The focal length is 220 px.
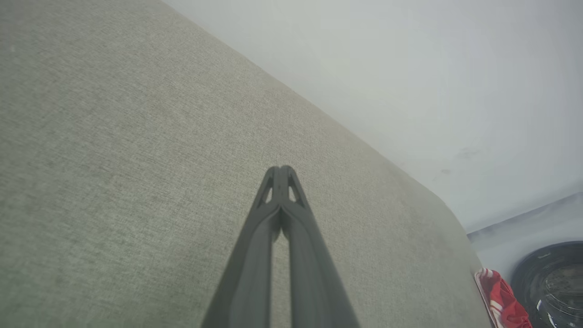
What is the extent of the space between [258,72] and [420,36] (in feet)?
1.417

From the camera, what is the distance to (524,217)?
92.3 centimetres

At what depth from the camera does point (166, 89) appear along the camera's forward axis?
22.7cm

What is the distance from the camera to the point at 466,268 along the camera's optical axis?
43.3 centimetres

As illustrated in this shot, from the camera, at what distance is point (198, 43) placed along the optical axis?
1.073 ft

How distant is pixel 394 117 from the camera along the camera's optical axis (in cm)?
69.2

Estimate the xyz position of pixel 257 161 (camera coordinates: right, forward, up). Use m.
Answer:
(-0.037, 0.245, -0.006)

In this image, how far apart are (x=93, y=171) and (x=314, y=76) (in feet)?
1.862

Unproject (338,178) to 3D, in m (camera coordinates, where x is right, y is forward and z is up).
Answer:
(0.070, 0.324, -0.033)

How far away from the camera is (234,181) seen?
0.212 meters

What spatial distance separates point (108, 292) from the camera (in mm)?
122

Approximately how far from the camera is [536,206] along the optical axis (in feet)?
2.967

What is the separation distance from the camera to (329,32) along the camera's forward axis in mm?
549

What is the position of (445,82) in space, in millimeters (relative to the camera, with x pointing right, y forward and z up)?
(430, 609, 203)

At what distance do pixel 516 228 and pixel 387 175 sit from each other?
986mm

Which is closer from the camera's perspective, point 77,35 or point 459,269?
point 77,35

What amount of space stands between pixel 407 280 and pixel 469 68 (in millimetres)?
591

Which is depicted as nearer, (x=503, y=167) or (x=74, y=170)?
(x=74, y=170)

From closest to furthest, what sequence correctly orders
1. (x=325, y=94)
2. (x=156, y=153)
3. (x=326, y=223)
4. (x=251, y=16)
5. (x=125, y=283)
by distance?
1. (x=125, y=283)
2. (x=156, y=153)
3. (x=326, y=223)
4. (x=251, y=16)
5. (x=325, y=94)

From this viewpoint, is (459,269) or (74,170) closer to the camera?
(74,170)

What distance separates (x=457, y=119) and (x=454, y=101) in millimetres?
68

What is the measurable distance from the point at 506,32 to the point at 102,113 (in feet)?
2.644

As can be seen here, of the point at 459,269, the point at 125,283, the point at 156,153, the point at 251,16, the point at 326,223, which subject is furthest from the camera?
the point at 251,16
